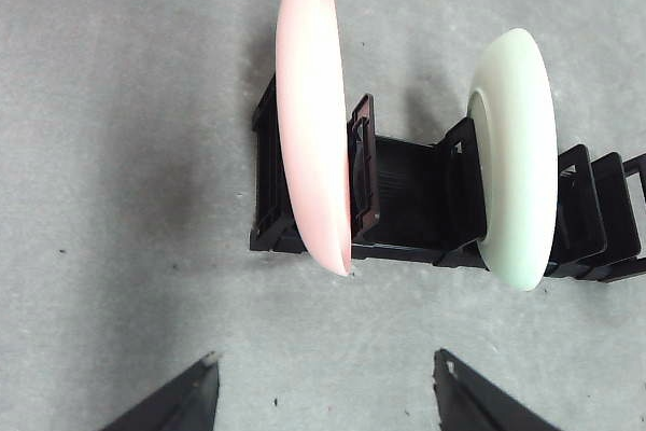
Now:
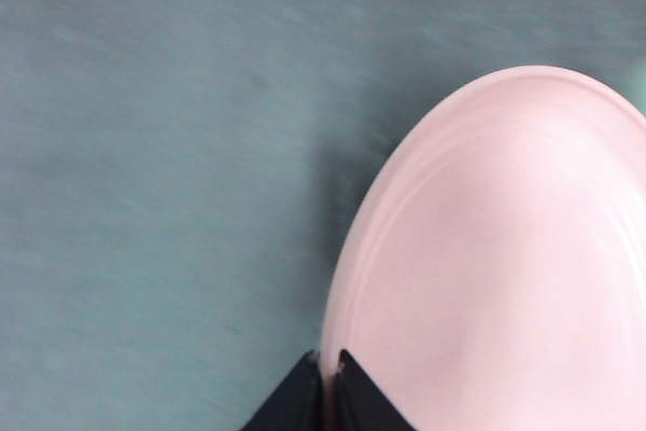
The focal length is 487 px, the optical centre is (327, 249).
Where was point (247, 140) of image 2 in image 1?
[96, 30]
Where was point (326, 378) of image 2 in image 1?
on the gripper
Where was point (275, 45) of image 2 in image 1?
out of view
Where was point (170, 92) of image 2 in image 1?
out of view
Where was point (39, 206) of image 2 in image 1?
out of view
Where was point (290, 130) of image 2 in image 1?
[152, 34]
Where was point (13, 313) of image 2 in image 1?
out of view
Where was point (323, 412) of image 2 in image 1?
on the gripper
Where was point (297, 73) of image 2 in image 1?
out of view
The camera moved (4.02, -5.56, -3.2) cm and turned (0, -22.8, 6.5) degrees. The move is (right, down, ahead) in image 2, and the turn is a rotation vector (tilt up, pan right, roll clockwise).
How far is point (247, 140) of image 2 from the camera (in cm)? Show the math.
In image 1: (96, 30)
Lens distortion: small
With the camera's turn undone = (96, 30) rotated by (0, 22.8, -6.5) degrees = (285, 67)
Parallax in y = 67 − 140 = -73 px
Pixels from centre = 67 − 249 = -182 px
Depth = (focal length × move down − pixels from centre × move ahead) / parallax = (487 × (-5.56) − (-182) × (-3.2)) / (-73) = (-2707.72 − 582.4) / (-73) = -3290.12 / (-73) = 45.1 cm
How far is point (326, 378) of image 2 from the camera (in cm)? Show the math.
In image 1: it moves with the camera, so can't triangulate
Depth by eye ≈ 11.6 cm
